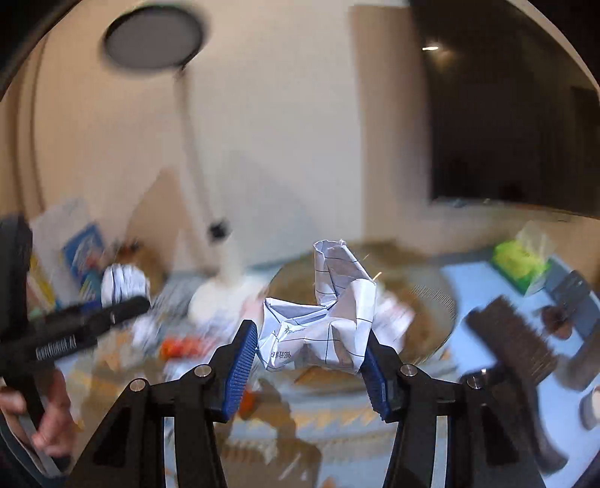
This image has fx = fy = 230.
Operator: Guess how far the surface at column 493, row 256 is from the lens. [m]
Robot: Roughly 0.409 metres.
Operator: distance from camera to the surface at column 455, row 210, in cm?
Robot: Roughly 42.7 centimetres.
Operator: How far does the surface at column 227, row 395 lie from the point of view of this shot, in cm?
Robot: Roughly 6.8 centimetres.
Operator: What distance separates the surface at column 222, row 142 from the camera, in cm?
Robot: Roughly 36.7 centimetres.
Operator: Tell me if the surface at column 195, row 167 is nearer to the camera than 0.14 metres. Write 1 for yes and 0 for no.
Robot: 0
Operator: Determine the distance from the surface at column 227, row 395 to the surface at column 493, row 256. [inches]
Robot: Roughly 23.3 inches.
